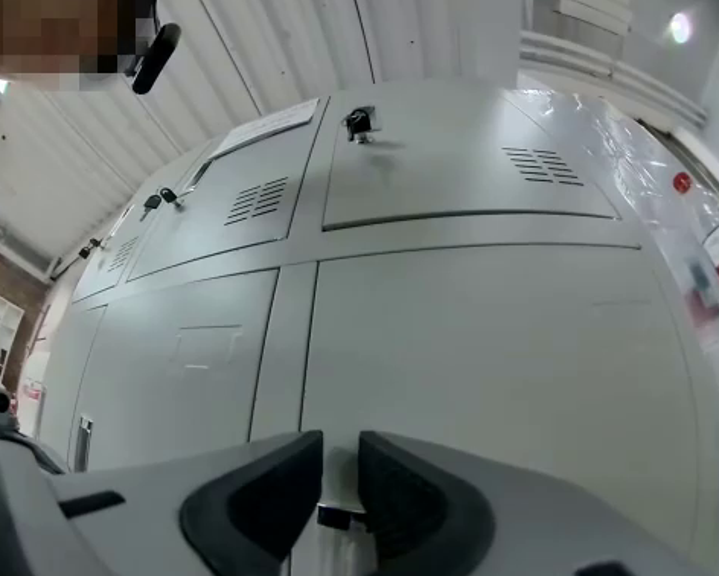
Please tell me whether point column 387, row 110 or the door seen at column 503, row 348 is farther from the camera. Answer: My answer is point column 387, row 110.
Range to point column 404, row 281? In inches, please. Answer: Estimated at 5.6in.
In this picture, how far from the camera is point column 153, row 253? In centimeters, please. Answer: The depth is 23.9cm.
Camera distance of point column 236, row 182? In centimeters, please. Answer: I'd estimate 27.2cm.
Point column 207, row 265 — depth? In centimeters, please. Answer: 19.0cm from the camera.
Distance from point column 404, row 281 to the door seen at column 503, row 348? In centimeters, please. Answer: The distance is about 6.7cm.
